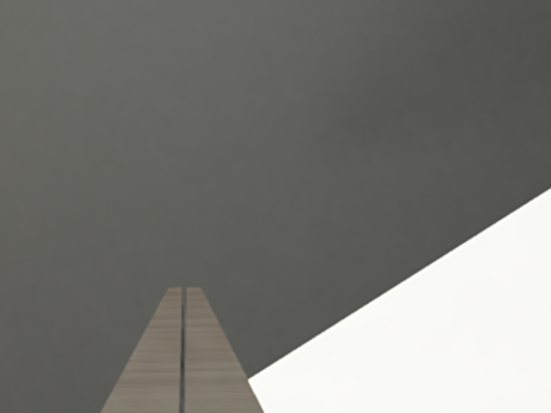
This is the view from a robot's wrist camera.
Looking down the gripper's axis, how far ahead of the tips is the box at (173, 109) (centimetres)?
3.5 cm

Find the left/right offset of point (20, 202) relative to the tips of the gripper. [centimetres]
3.5 cm to the left

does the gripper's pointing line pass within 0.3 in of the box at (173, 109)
nope

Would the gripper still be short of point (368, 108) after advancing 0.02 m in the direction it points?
yep

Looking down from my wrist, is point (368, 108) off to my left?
nope

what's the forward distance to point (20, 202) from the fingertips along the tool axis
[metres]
0.035 m

